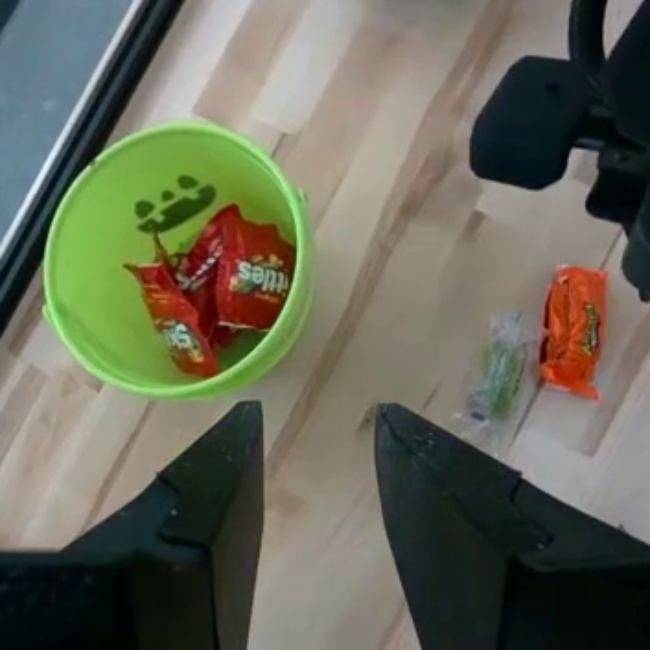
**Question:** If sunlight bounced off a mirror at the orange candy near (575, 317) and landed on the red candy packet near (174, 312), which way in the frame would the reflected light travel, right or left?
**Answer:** left

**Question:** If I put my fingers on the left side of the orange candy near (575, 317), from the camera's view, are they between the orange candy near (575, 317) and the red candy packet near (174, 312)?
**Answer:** yes

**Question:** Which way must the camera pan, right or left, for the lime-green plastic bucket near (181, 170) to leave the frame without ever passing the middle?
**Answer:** right

